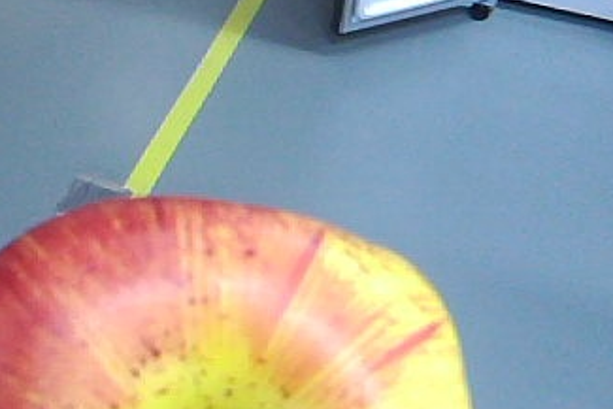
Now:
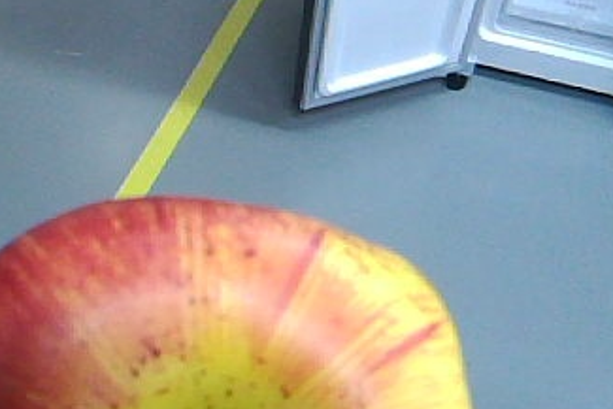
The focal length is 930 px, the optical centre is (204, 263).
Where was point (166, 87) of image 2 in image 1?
[212, 18]
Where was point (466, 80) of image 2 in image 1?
[489, 10]
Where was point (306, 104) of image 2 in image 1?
[344, 28]
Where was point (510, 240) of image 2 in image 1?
[533, 147]
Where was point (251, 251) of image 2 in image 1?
moved
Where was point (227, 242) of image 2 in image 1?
moved
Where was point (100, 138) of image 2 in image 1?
[153, 61]
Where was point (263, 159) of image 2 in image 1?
[304, 79]
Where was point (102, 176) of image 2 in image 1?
[154, 97]
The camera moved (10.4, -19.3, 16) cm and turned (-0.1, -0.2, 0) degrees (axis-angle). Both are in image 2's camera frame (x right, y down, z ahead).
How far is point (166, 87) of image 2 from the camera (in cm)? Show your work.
Same point in image 1: (212, 18)
Lens distortion: small
Corrected for the turn = (212, 18) rotated by (0.1, 0.2, 0) degrees = (215, 16)
Disparity in y = 16 - 87 = -71 px
Pixels from centre = 16 - 263 = -247 px
Depth = (focal length × move down - pixels from centre × move ahead) / disparity = (930 × (-19.3) - (-247) × 16) / (-71) = (-17949 - (-3952)) / (-71) = -13997 / (-71) = 197.1 cm
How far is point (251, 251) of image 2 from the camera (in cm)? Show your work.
Same point in image 1: it moved, so can't triangulate
Estimated depth ≈ 10.5 cm
